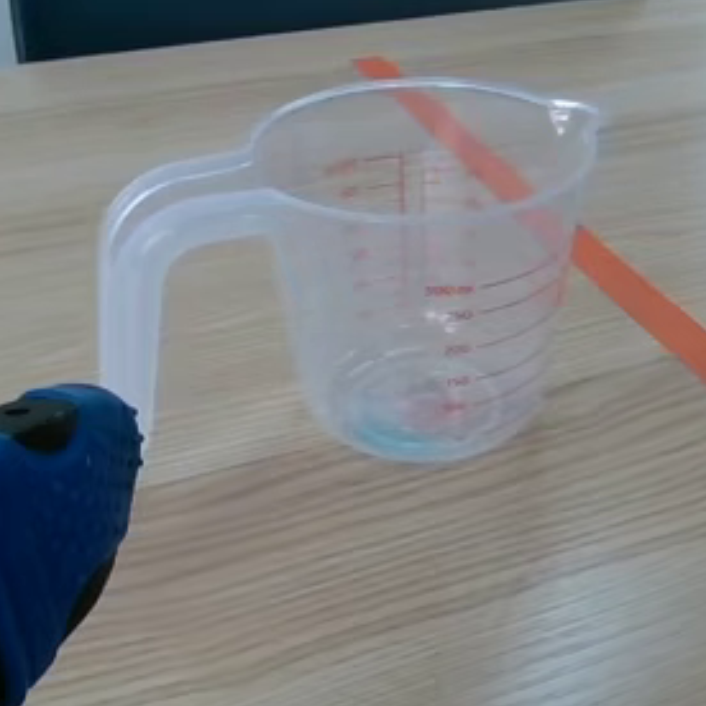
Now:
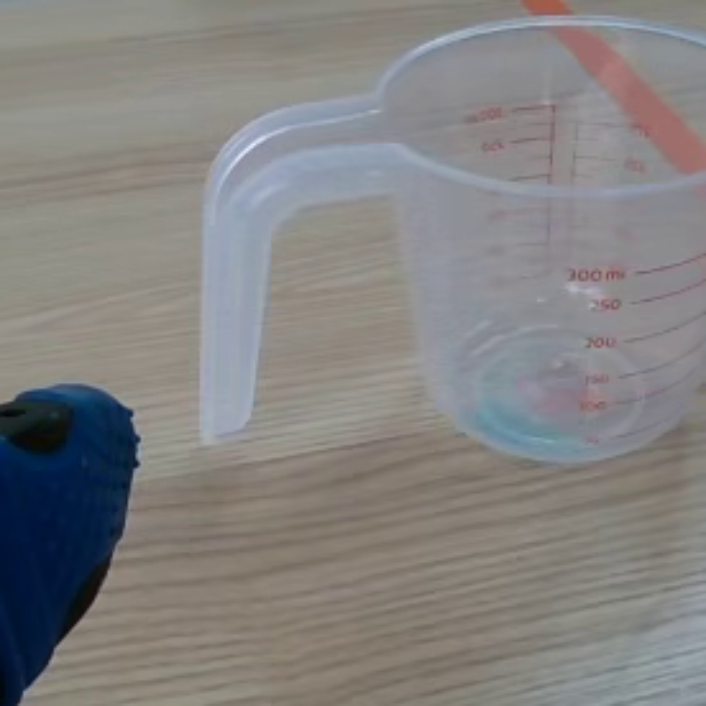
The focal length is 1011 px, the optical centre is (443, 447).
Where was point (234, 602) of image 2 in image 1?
[150, 605]
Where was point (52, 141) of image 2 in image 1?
out of view
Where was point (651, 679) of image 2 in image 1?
[525, 631]
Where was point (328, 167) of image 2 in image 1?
[211, 213]
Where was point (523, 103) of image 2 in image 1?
[374, 155]
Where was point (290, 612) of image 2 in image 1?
[203, 608]
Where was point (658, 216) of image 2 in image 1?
[496, 237]
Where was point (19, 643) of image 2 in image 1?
on the gripper
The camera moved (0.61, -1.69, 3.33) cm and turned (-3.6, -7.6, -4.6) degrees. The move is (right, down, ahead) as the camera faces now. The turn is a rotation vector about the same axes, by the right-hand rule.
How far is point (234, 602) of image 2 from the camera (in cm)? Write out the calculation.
Match in image 1: (150, 605)
Lens distortion: small
Without the rotation = (150, 605) rotated by (3.6, 7.6, 4.6) degrees = (284, 519)
Disparity in y = 519 - 602 = -83 px
Pixels from centre = 519 - 447 = 72 px
Depth = (focal length × move down - pixels from centre × move ahead) / disparity = (1011 × (-1.69) - 72 × 3.33) / (-83) = (-1708.59 - 239.76) / (-83) = -1948.35 / (-83) = 23.5 cm
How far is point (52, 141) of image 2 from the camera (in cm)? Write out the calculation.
Match in image 1: out of view, so can't triangulate
Depth ≈ 40.8 cm
